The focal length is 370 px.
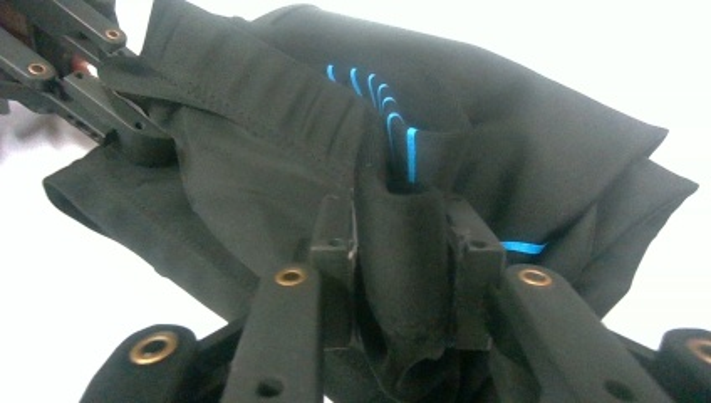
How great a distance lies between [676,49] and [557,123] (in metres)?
0.109

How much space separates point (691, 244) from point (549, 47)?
0.400ft

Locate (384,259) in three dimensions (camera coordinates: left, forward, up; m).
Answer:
(-0.006, 0.075, -0.012)

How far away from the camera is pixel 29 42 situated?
0.504 ft

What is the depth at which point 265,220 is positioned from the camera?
0.136 meters

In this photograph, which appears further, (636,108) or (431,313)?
(636,108)

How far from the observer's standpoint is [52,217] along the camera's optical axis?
0.184 m

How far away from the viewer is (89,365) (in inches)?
5.39

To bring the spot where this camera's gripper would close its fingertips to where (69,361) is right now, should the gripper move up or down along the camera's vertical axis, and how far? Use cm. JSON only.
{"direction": "down", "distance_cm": 5.5}

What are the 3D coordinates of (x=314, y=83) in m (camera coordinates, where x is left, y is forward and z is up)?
(0.016, 0.143, 0.046)

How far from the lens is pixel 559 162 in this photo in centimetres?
12.3

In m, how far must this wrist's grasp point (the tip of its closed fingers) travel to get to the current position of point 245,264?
0.054

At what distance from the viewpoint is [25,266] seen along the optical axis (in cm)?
16.9

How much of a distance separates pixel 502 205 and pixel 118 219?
15.7 centimetres

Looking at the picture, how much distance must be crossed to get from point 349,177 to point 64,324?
132 mm

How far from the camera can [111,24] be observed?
0.510ft

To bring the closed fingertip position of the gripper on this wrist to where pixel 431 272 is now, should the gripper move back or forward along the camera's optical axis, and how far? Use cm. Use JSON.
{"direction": "back", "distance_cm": 3.8}

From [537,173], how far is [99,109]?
0.565 feet

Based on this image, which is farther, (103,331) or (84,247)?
(84,247)

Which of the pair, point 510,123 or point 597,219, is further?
point 510,123

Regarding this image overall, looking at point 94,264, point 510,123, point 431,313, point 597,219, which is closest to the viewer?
point 431,313

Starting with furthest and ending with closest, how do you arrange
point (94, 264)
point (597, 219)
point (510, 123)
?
1. point (94, 264)
2. point (510, 123)
3. point (597, 219)

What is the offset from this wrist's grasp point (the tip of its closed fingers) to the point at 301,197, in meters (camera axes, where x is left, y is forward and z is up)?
(0.030, 0.028, 0.008)

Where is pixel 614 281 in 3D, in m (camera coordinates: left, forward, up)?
(-0.076, 0.106, -0.023)

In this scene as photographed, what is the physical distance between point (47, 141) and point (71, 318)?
0.432 ft

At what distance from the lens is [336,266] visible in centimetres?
7.4

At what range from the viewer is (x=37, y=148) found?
219 mm
